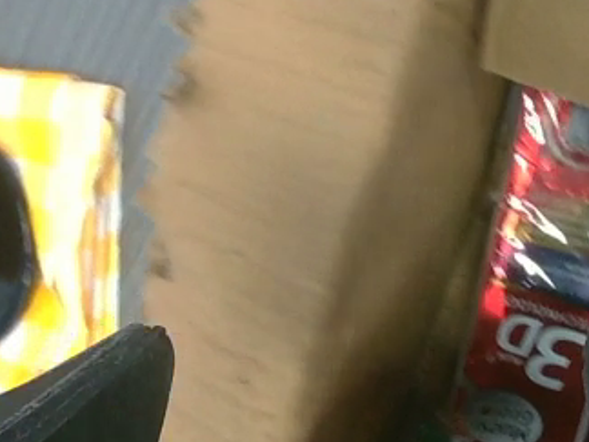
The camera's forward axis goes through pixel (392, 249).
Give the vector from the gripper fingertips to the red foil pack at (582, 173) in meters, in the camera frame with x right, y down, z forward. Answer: (0.077, -0.048, 0.127)
